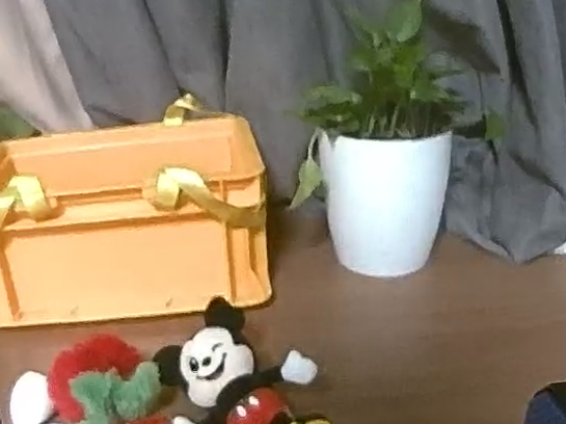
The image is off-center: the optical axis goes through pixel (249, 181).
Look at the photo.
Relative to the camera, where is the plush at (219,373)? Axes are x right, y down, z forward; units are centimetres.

-3.1, 12.7, 45.7

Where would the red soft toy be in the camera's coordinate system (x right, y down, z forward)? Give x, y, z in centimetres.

-11.6, 11.1, 45.5

